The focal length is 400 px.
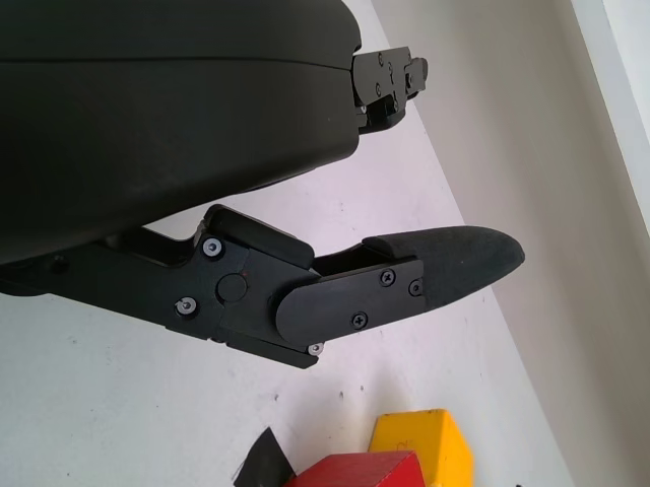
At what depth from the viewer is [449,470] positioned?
0.757 ft

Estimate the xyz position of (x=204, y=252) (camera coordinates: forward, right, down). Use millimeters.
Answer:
(75, -23, 2)

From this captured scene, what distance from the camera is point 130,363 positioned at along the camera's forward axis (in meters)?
0.138

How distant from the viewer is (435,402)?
36.3cm

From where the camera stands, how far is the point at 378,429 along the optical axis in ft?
0.875

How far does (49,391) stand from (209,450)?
0.219ft

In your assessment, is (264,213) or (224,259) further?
(264,213)

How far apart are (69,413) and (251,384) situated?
8.2cm

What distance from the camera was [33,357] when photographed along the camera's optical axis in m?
0.114

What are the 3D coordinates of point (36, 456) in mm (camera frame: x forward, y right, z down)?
(109, -80, 60)

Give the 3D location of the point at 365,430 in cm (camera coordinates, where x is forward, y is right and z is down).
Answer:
(26.0, 2.7, 12.5)

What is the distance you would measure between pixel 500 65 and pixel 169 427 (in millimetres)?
611

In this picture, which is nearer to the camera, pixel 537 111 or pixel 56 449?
pixel 56 449

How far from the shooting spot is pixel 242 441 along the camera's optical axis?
172 mm

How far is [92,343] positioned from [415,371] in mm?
283

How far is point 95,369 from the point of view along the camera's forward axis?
12.7cm

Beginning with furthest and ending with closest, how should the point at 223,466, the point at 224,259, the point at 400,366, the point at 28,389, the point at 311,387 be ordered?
the point at 400,366 > the point at 311,387 > the point at 223,466 > the point at 28,389 > the point at 224,259

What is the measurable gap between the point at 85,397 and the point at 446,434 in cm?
20.2

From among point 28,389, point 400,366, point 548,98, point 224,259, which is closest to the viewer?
point 224,259

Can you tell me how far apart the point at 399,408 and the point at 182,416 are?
0.204m

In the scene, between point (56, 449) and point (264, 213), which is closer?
point (56, 449)

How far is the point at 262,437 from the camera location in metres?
0.184

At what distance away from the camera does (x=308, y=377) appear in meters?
0.226
